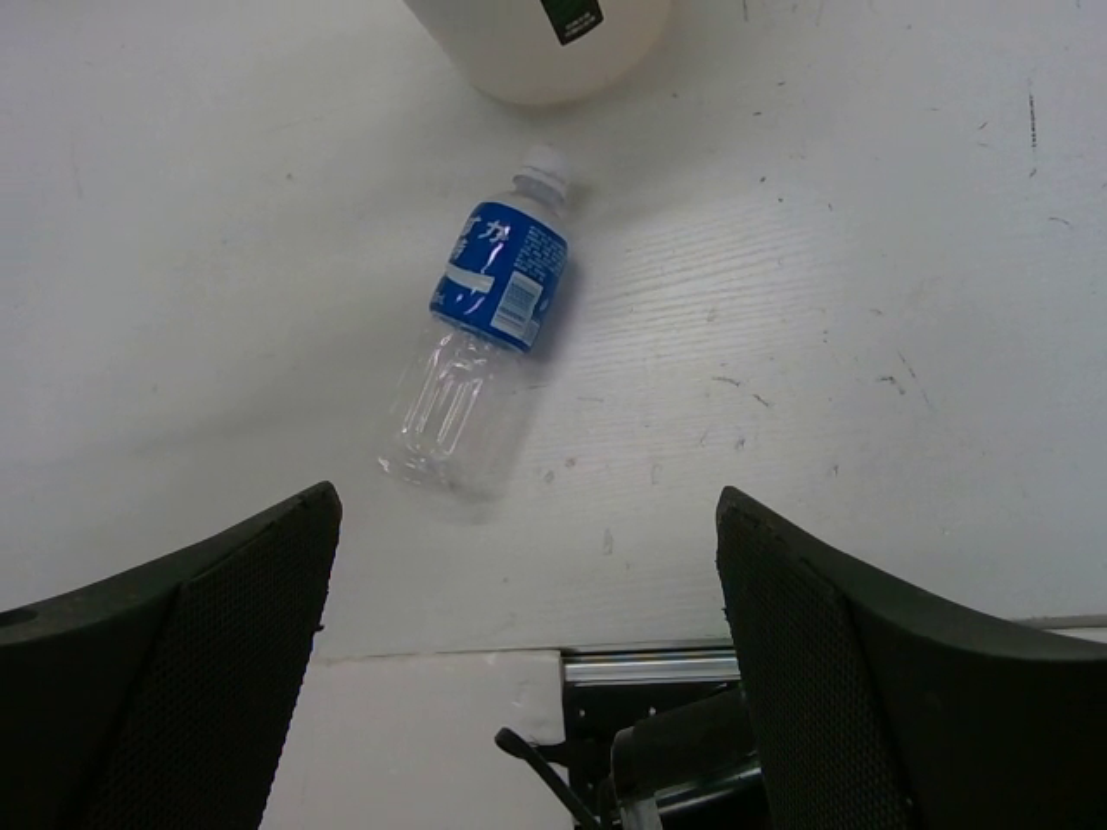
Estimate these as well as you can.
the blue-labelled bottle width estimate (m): 0.063
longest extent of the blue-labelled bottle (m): 0.215
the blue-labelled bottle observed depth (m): 0.431
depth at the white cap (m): 0.388
